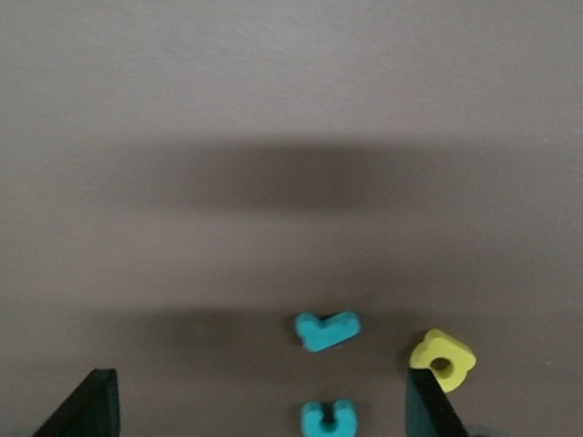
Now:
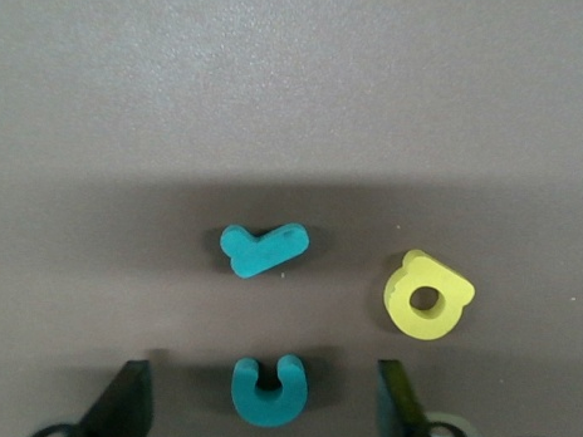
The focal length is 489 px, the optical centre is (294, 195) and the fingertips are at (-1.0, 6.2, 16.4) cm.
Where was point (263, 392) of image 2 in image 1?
[325, 425]
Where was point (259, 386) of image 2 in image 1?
[322, 421]
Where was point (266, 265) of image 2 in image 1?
[329, 343]
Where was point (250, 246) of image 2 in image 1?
[318, 331]
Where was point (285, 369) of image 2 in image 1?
[341, 409]
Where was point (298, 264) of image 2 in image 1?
[351, 342]
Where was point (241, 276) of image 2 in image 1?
[311, 351]
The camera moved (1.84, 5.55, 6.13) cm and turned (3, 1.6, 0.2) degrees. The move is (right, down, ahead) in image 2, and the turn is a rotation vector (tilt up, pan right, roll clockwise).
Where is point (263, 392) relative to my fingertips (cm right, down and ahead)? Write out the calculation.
In image 1: (325, 425)
Lens distortion: small
Corrected for the turn = (325, 425) rotated by (-3, -1.6, -0.2) degrees = (313, 457)
Disparity in y = 457 - 392 = 65 px
Pixels from centre = 457 - 195 = 262 px
Depth = (focal length × move down - pixels from centre × move ahead) / disparity = (489 × 5.55 - 262 × 6.13) / 65 = (2713.95 - 1606.06) / 65 = 1107.89 / 65 = 17.0 cm
Right of the camera = (x - centre x) × depth / focal length = (263 - 294) × 17.0 / 489 = -1.1 cm
Down from the camera = (y - centre y) × depth / focal length = (392 - 195) × 17.0 / 489 = 6.8 cm
Offset = (right, down, depth) - fingertips = (-1.1, 6.8, 17.0) - (-1.0, 6.2, 16.4) = (-0.1, 0.6, 0.6) cm
Between the fingers? yes
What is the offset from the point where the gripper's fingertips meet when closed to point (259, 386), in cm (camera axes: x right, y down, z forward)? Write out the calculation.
In image 1: (322, 421)
Lens distortion: small
Corrected for the turn = (322, 421) rotated by (-3, -1.6, -0.2) degrees = (310, 452)
Disparity in y = 452 - 386 = 66 px
Pixels from centre = 452 - 195 = 257 px
Depth = (focal length × move down - pixels from centre × move ahead) / disparity = (489 × 5.55 - 257 × 6.13) / 66 = (2713.95 - 1575.41) / 66 = 1138.54 / 66 = 17.3 cm
Right of the camera = (x - centre x) × depth / focal length = (259 - 294) × 17.3 / 489 = -1.2 cm
Down from the camera = (y - centre y) × depth / focal length = (386 - 195) × 17.3 / 489 = 6.8 cm
Offset = (right, down, depth) - fingertips = (-1.2, 6.8, 17.3) - (-1.0, 6.2, 16.4) = (-0.2, 0.6, 0.9) cm
Between the fingers? maybe
